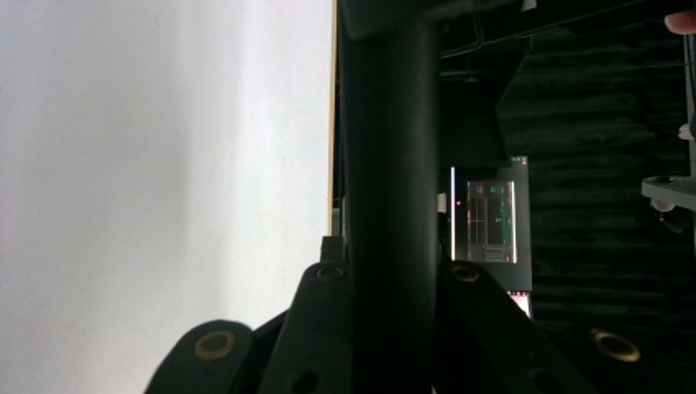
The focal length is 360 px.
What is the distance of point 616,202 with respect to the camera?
2.26m

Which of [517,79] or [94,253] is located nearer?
[94,253]

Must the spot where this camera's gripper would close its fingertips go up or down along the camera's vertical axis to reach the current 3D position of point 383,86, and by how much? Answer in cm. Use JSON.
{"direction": "up", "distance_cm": 2.0}

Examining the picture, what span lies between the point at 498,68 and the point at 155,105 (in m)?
2.23

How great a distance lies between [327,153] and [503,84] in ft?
6.49

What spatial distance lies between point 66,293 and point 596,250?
2756mm

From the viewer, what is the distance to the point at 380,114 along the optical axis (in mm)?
46

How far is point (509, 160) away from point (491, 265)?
513 millimetres

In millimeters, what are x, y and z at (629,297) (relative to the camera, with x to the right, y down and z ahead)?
(1798, 649, 2254)

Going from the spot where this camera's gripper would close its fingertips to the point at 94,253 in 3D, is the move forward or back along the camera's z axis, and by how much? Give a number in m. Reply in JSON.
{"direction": "forward", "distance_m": 0.025}

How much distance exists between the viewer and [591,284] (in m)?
2.28

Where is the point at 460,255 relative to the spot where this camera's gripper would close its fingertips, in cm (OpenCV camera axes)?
(51.6, 26.8, 154.4)

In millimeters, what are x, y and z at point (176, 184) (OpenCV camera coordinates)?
(-88, -6, 183)

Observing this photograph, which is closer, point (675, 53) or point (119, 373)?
point (119, 373)

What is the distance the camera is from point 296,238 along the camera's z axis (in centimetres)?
34.9

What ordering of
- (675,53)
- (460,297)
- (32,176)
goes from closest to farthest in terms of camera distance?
(460,297), (32,176), (675,53)

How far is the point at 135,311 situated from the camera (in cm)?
15.7

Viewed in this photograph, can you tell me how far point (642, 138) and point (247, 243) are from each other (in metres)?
2.81

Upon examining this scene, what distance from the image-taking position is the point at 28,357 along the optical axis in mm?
115

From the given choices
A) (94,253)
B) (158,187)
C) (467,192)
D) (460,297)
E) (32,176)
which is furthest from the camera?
(467,192)

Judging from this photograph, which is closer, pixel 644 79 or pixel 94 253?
pixel 94 253

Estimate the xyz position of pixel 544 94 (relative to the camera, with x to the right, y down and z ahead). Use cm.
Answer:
(128.0, -66.3, 230.7)

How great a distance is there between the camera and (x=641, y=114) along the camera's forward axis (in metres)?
2.25

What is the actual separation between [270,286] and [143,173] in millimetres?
158

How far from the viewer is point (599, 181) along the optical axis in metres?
2.27

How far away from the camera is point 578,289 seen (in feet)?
7.50

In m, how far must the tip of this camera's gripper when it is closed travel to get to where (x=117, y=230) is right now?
0.11
